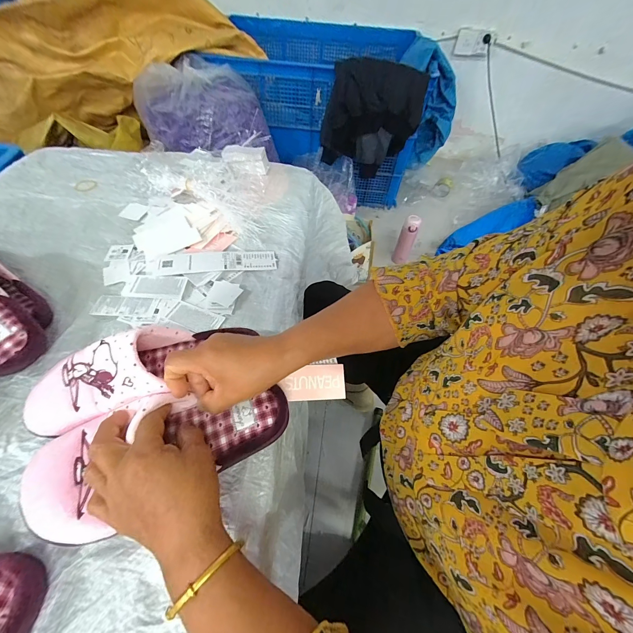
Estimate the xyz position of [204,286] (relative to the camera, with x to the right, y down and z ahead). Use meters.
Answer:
(-0.178, -0.048, 0.453)

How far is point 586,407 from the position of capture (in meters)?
0.160

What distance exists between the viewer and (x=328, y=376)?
0.371 metres

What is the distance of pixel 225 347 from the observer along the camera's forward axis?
29.2cm

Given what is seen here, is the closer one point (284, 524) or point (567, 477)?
point (567, 477)

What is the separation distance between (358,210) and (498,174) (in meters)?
0.743

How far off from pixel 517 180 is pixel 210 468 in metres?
1.773

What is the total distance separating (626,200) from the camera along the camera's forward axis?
0.535ft

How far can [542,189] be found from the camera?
4.376 feet

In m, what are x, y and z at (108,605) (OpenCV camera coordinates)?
(-0.185, 0.258, 0.253)

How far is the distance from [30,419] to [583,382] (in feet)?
1.643

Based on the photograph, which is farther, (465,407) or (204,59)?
(204,59)

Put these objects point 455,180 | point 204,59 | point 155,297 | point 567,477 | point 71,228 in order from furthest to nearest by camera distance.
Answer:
point 455,180
point 204,59
point 71,228
point 155,297
point 567,477

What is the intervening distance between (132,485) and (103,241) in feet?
1.468

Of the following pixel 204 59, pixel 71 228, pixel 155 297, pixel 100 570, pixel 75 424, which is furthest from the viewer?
pixel 204 59

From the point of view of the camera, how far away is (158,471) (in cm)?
23.6

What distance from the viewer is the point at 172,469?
0.237m

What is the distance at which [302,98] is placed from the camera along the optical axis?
108.3 centimetres

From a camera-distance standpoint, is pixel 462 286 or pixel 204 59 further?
pixel 204 59

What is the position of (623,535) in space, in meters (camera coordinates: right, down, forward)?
(0.143, 0.102, 0.132)

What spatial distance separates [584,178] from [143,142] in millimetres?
1811

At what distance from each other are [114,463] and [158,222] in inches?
16.98

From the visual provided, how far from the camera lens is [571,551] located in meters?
0.156
